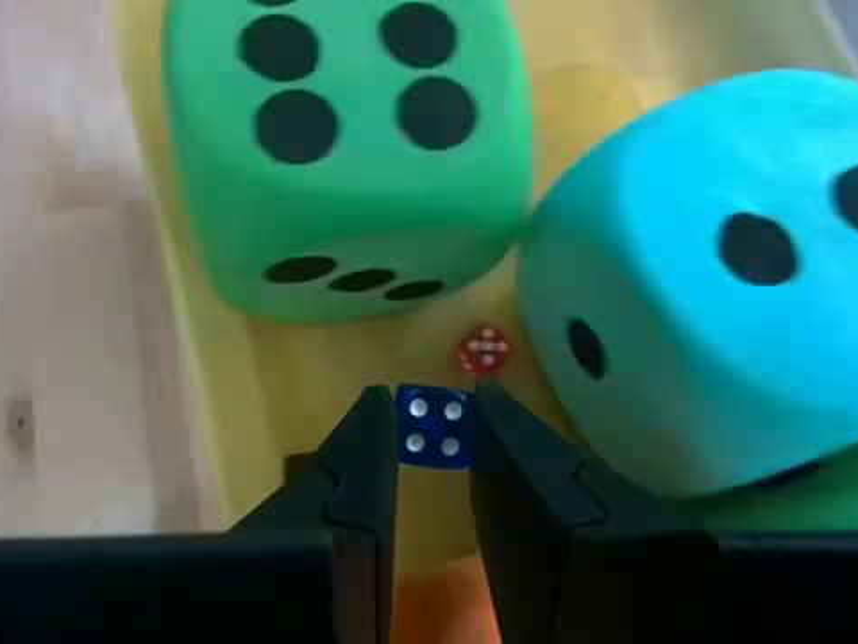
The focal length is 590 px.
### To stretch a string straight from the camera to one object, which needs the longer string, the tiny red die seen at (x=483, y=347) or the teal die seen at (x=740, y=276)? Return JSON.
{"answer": "the tiny red die"}

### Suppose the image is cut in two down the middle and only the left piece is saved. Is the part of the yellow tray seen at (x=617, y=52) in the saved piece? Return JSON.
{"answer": "no"}

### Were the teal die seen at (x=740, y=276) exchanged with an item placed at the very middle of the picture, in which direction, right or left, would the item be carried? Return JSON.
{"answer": "right"}

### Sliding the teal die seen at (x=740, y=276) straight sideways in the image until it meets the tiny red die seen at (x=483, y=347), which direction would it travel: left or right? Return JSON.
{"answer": "left"}

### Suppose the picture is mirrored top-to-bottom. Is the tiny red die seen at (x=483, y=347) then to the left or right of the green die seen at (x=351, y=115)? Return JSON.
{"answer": "right"}

